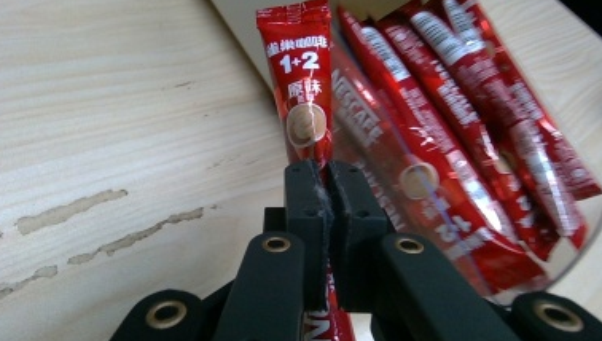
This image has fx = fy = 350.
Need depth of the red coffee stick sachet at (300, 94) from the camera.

Looks like 106 millimeters.

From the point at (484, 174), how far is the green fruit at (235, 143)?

There isn't a green fruit in this view.

